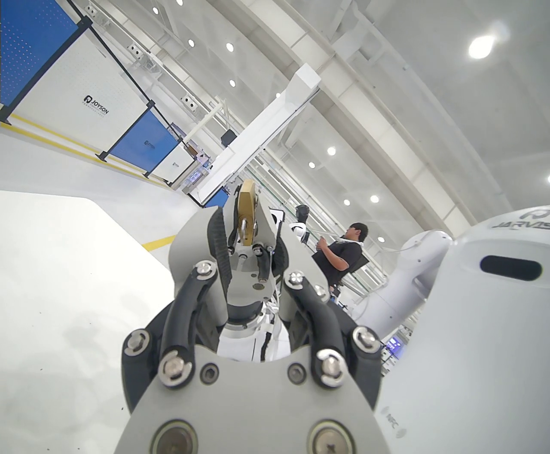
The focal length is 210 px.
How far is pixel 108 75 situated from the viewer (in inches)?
83.66

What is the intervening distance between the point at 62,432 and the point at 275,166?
24.860ft

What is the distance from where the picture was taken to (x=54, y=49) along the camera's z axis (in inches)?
59.92

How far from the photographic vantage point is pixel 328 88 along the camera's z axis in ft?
19.011

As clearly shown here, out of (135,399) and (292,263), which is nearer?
(135,399)

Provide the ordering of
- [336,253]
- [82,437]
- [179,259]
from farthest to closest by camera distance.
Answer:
[336,253] > [82,437] > [179,259]

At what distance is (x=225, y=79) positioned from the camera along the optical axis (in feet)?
22.270

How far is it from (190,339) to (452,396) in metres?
0.341

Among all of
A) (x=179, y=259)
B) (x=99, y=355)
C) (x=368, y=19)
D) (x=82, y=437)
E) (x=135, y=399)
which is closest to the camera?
(x=135, y=399)

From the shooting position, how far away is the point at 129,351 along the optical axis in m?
0.077

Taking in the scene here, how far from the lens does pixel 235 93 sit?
22.815 ft

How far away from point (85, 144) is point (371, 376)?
3.686 m

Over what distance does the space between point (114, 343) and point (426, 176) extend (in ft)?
25.928

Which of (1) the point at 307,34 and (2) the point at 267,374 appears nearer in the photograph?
(2) the point at 267,374

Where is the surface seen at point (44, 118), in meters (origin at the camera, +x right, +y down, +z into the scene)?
(-2.222, -1.144, 1.912)

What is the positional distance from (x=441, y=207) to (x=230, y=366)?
8.196 metres

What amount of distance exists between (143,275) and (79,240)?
0.160 metres

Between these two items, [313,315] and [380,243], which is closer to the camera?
[313,315]

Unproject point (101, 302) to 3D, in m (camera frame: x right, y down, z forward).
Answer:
(-0.288, 0.134, 0.360)

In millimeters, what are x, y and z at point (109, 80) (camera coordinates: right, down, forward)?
(-1708, -1693, 2183)

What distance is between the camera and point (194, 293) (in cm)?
8.9

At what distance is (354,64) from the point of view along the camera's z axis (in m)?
5.545

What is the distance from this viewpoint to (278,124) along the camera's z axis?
6126 millimetres
